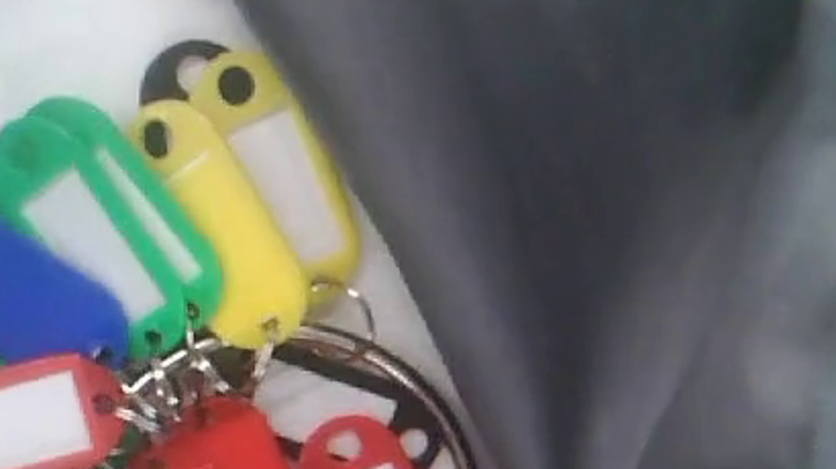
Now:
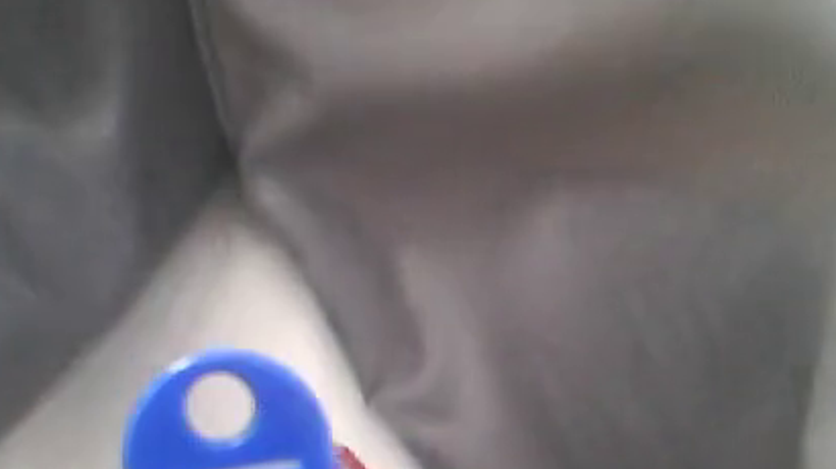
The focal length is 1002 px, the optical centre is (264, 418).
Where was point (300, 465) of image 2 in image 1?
moved
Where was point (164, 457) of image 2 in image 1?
moved
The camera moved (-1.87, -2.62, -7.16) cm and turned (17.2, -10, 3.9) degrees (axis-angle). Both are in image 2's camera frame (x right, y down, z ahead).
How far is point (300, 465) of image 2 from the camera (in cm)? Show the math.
Same point in image 1: it moved, so can't triangulate
Estimated depth ≈ 10.2 cm
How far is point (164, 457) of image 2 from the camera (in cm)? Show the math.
Same point in image 1: it moved, so can't triangulate
Estimated depth ≈ 10.1 cm
